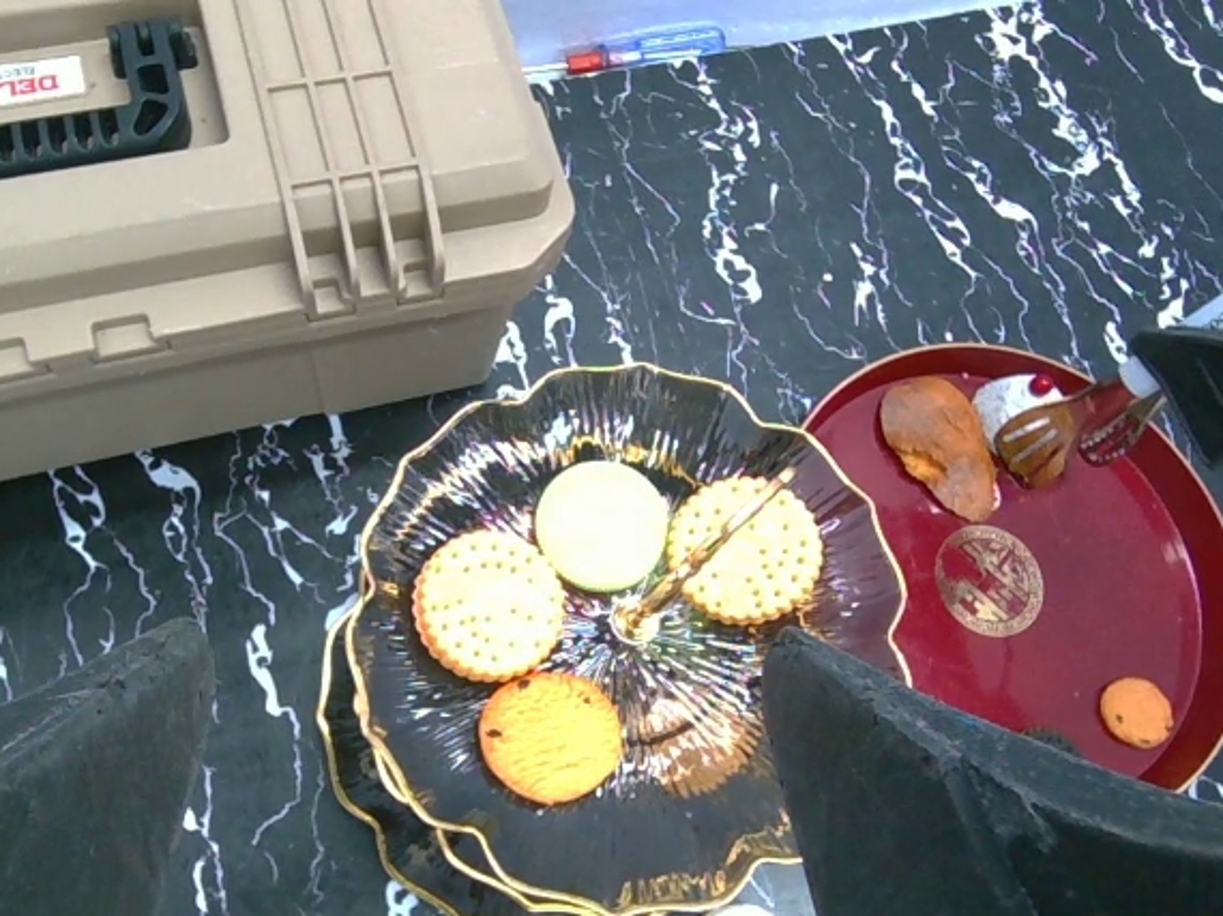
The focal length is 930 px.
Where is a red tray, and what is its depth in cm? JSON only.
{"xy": [1073, 595], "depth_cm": 57.5}
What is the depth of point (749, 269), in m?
0.628
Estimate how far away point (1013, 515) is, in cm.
58.7
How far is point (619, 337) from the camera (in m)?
0.603
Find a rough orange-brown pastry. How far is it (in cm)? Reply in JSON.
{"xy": [927, 419], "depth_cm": 58.0}
